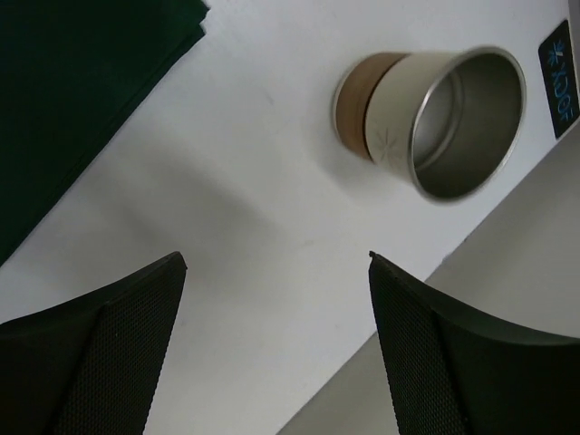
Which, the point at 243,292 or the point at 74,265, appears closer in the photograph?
the point at 74,265

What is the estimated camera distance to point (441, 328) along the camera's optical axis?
7.8 centimetres

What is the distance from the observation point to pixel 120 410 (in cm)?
9.4

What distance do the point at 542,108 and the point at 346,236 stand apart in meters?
0.223

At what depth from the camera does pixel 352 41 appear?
21.8 cm

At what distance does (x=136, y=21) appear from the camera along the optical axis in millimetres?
163

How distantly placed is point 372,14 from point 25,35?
183mm

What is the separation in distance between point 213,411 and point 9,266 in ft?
0.656

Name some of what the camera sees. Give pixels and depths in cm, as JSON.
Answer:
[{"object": "metal cup", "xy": [399, 118], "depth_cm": 16.9}]

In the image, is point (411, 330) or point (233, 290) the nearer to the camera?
point (411, 330)

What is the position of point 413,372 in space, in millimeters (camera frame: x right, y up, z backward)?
(33, -40, -95)

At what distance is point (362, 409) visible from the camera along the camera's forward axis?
38.4cm

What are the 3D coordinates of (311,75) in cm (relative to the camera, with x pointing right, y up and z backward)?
(1.3, 9.0, -21.6)

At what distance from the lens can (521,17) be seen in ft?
0.880

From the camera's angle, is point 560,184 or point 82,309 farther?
point 560,184

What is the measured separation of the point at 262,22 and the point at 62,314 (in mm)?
174

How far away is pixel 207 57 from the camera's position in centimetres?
18.7

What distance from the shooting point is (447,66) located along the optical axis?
15.7 centimetres
